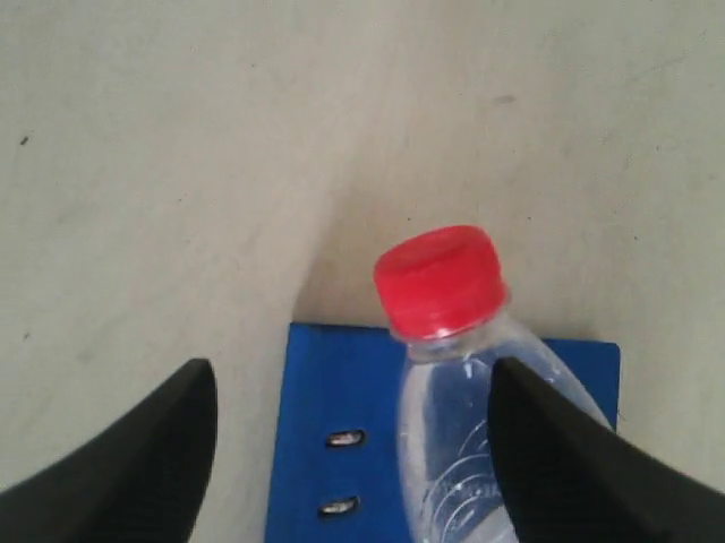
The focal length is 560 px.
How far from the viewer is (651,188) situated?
28.4 centimetres

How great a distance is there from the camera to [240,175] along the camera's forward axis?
17.3 centimetres

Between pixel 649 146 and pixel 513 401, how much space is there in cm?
23.1

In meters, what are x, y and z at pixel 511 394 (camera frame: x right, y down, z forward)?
(0.028, 0.027, 0.103)

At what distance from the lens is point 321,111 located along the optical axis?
0.188 m

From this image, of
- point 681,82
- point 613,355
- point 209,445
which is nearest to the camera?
point 209,445

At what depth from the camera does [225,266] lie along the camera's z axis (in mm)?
170

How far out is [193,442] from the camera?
0.318 feet

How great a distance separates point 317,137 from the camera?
0.615ft

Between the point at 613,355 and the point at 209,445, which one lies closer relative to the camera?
the point at 209,445

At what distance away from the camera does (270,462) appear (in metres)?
0.176

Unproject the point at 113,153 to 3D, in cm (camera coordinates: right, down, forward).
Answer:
(-6.8, -2.6, 15.5)

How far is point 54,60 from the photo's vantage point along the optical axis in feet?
0.487

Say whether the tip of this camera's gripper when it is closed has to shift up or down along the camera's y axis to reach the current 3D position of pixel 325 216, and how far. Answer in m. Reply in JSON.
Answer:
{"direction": "up", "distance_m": 0.042}

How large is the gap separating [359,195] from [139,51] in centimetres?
8.1

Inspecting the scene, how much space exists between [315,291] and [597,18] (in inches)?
7.59

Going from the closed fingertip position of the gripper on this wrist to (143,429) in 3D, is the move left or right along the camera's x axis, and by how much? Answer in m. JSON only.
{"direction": "left", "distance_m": 0.033}

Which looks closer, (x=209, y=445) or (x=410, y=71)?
(x=209, y=445)

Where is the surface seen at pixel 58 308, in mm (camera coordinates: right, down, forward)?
(-79, 16, 147)

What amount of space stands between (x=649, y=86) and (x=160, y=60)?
0.239 m

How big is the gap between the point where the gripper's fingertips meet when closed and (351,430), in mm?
72

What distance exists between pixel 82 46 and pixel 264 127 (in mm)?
54

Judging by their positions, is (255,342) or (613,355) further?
(613,355)

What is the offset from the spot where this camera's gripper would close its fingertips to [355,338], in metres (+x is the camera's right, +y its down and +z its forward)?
(-0.001, -0.001, 0.067)

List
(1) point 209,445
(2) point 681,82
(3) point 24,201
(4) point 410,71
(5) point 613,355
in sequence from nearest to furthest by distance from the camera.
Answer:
(1) point 209,445 → (3) point 24,201 → (4) point 410,71 → (5) point 613,355 → (2) point 681,82

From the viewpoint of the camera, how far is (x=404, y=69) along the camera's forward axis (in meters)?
0.207
